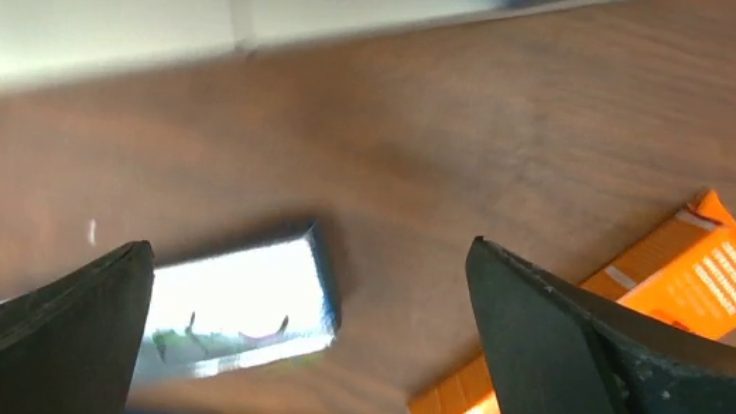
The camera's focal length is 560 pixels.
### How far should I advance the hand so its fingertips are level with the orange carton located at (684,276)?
Approx. 2.8 cm

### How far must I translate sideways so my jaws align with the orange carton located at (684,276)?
Right: 14.6 cm

